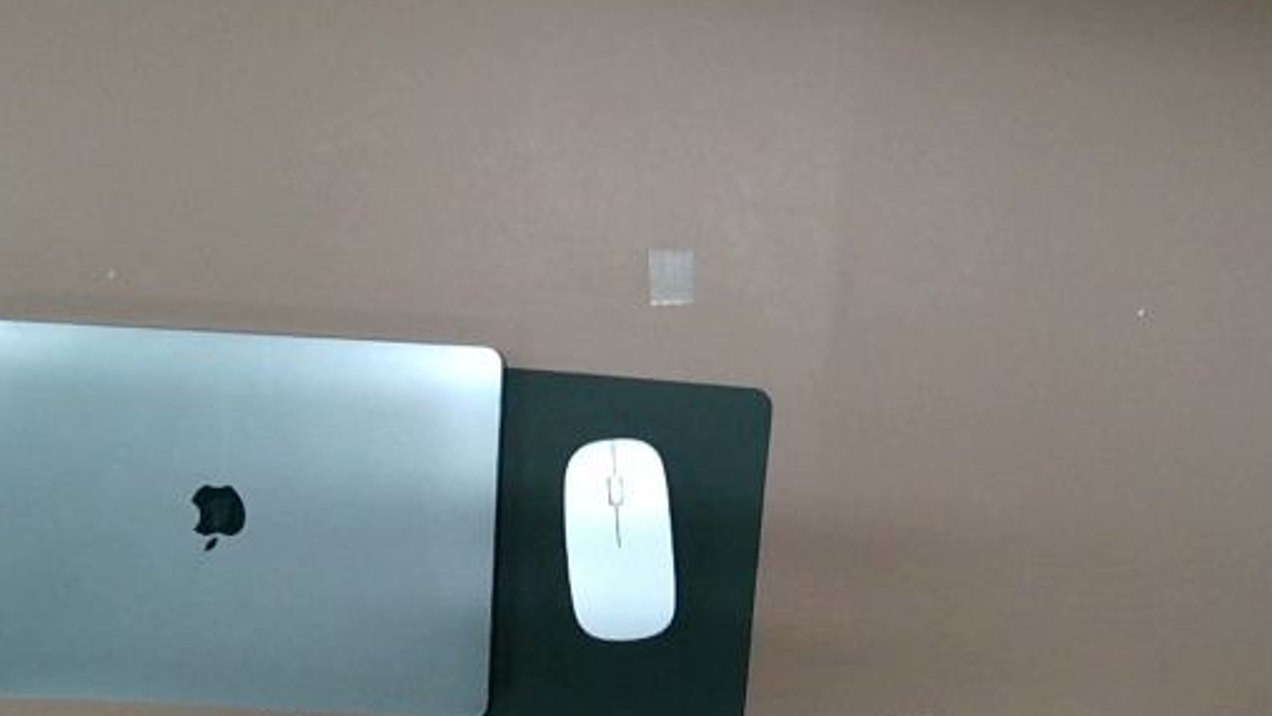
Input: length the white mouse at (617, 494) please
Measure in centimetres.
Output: Maybe 11.0cm.
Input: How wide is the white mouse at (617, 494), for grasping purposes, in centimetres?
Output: About 5.6cm across.
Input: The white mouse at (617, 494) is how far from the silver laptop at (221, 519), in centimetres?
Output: It's about 22.0cm.
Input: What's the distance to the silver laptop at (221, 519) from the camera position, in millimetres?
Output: Its depth is about 535mm.
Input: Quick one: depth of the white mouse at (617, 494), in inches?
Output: 20.8in or so.
